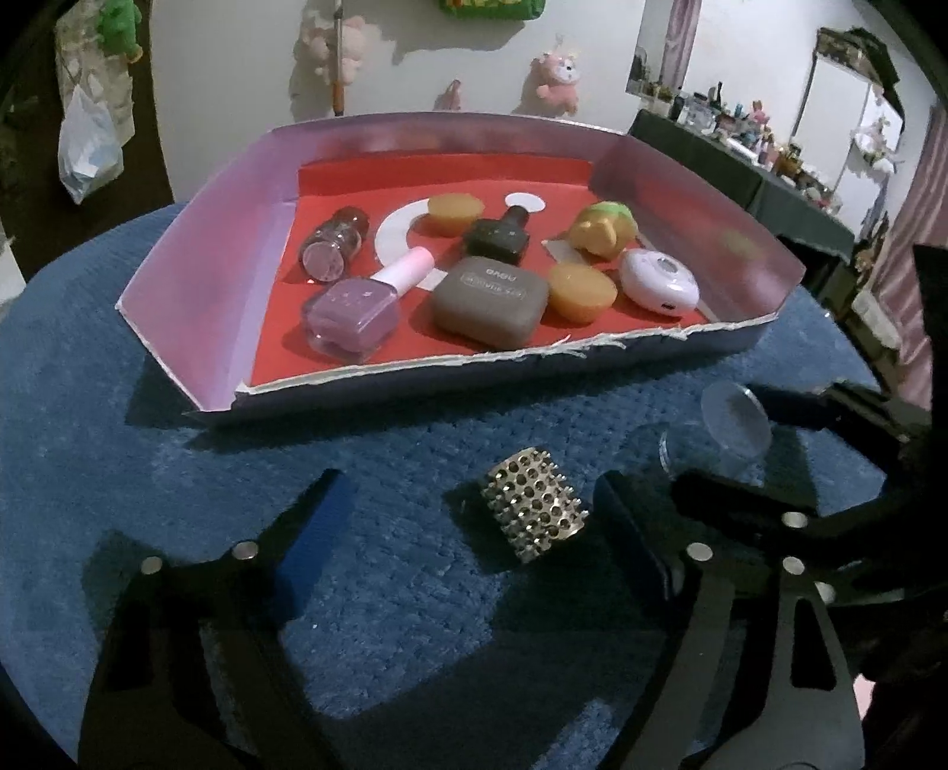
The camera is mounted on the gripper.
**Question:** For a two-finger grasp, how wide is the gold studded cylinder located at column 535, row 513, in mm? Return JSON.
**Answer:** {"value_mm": 25}

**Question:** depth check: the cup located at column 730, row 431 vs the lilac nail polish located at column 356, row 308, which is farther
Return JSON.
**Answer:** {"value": "lilac nail polish"}

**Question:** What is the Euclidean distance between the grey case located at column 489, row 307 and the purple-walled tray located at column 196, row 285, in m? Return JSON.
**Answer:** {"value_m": 0.127}

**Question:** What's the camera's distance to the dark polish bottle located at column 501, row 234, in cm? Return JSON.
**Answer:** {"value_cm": 19.3}

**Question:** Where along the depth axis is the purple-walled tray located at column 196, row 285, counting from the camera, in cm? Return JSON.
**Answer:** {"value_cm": 11.7}

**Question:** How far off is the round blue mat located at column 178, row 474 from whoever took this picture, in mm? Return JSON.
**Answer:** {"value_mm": 107}

